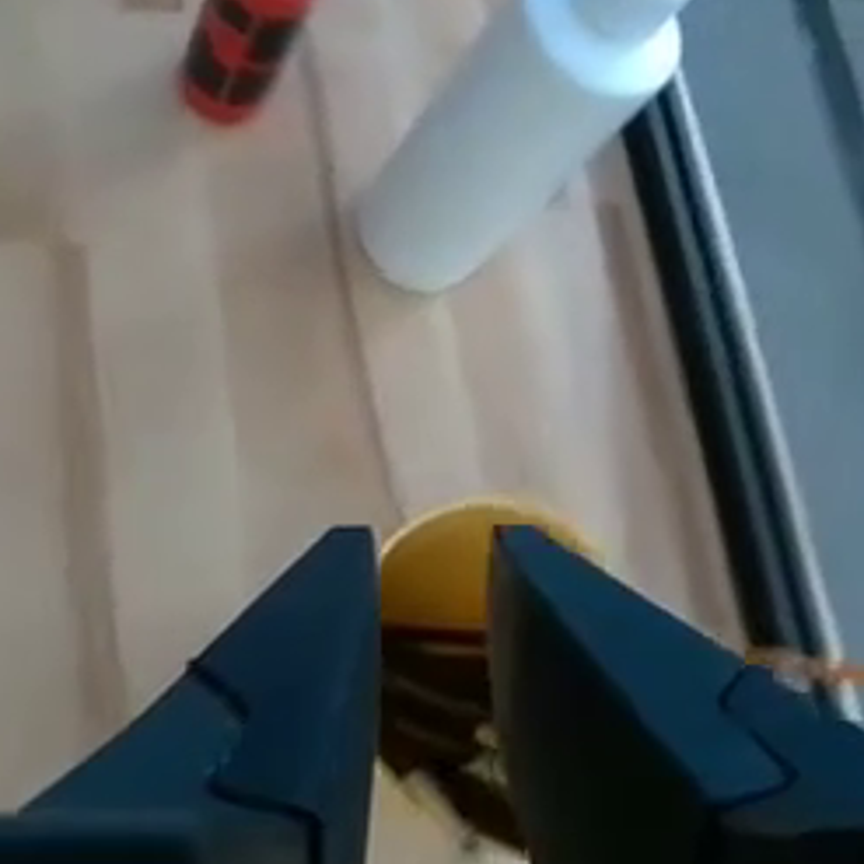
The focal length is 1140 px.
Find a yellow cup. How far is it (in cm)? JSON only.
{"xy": [435, 557], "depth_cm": 29.7}
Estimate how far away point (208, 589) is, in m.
0.36
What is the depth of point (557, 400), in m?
0.42
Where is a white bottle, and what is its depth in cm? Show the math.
Position in the image: (575, 54)
Edge pixels: (476, 42), (588, 151)
Span in pixels = sqrt((588 - 476)**2 + (151 - 42)**2) = 156 px
True span ~ 4.5 cm
Distance from the camera = focal length * true span / span in pixels = 1140 * 4.5 / 156 = 32.9 cm
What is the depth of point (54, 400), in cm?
36.1
